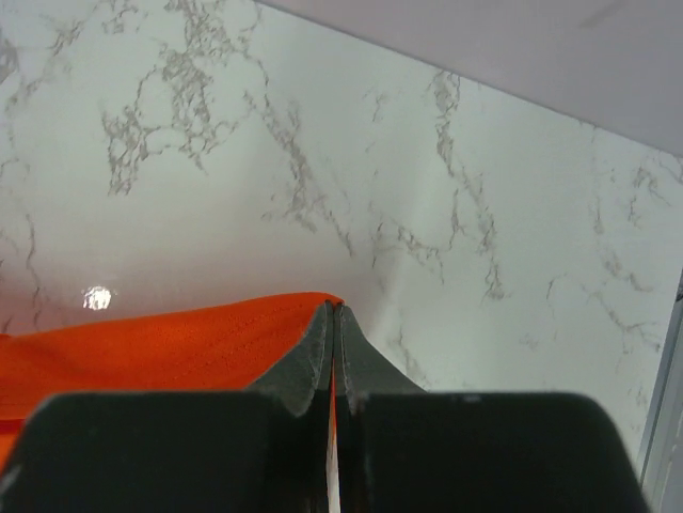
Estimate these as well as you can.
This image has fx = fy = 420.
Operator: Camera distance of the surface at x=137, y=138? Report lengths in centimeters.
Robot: 24.2
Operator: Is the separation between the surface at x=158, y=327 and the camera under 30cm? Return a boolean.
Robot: true
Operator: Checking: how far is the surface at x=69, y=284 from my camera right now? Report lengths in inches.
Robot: 9.2
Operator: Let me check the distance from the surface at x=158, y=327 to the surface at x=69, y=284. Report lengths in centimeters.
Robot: 5.7
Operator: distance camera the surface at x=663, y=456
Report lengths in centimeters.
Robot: 29.7
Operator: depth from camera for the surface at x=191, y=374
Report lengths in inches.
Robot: 9.0
